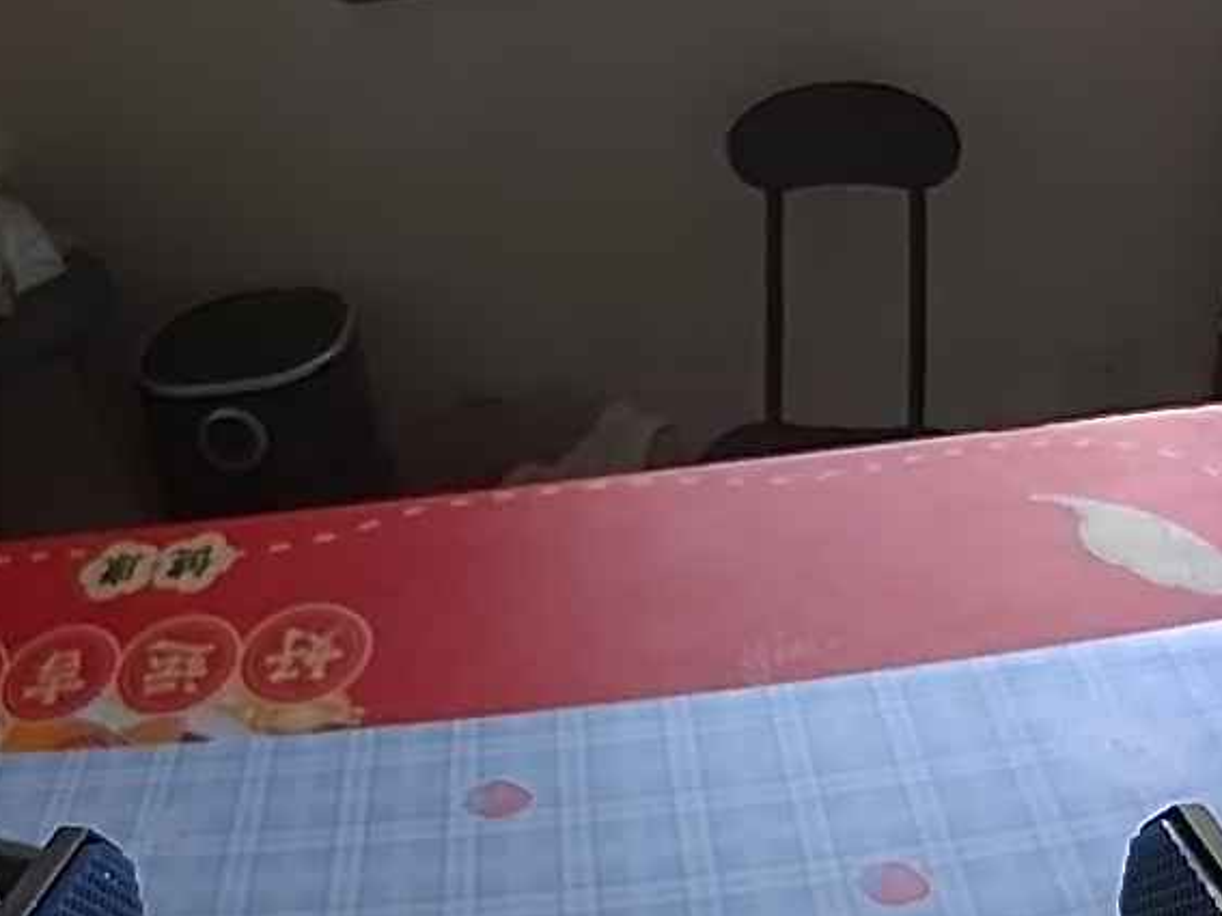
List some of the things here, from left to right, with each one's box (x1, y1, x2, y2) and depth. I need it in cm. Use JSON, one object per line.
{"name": "black trash can", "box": [138, 289, 397, 515], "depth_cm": 128.4}
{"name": "black chair", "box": [703, 82, 961, 461], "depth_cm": 134.9}

